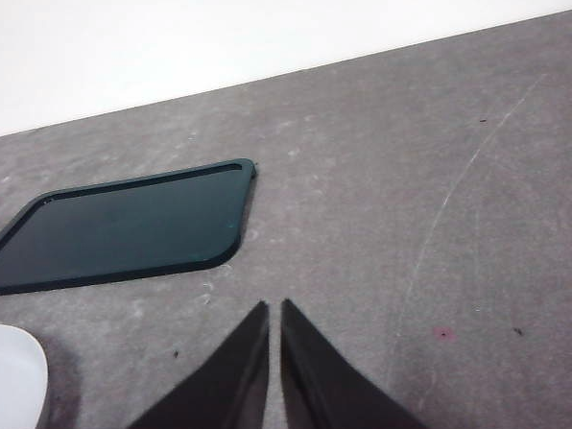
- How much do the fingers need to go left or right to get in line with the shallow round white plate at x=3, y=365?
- 18.2 centimetres left
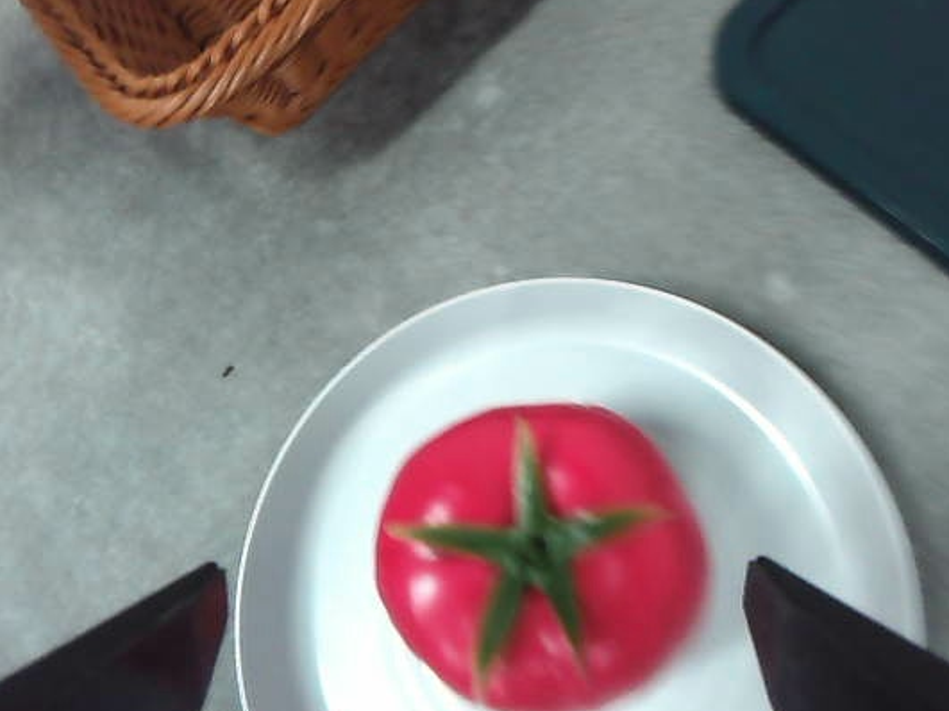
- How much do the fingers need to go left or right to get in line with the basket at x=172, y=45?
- 12.0 centimetres left
